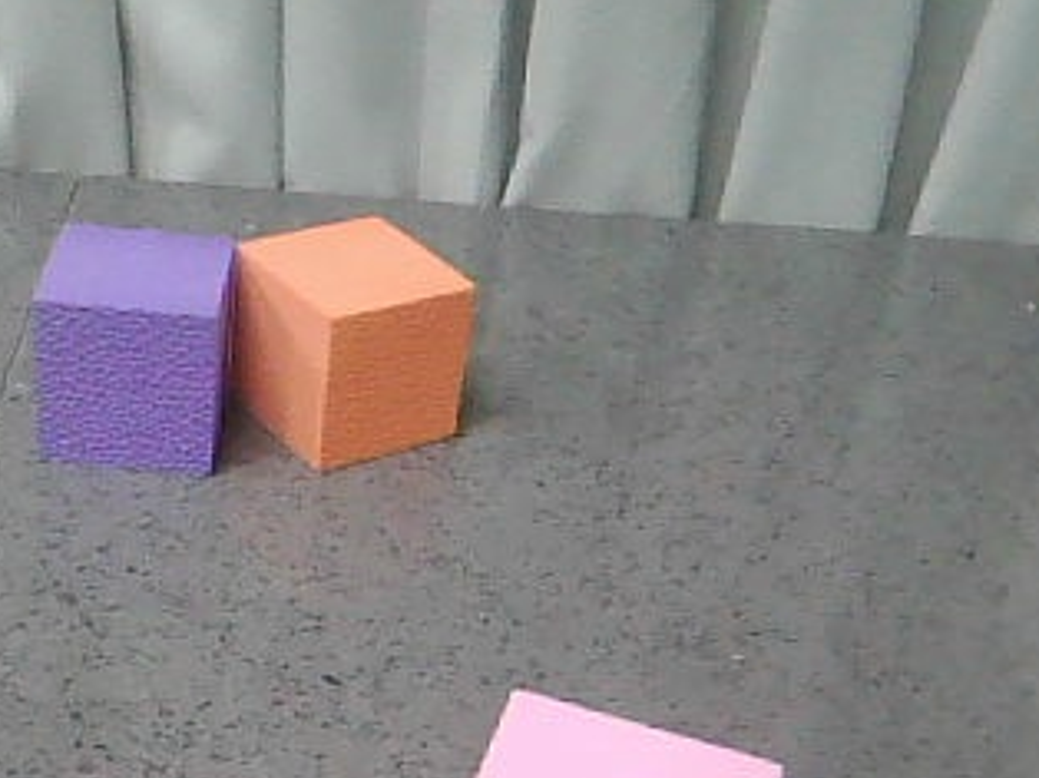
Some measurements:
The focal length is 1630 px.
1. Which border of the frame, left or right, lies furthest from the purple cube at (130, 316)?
right
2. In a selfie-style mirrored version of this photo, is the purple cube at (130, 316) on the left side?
no
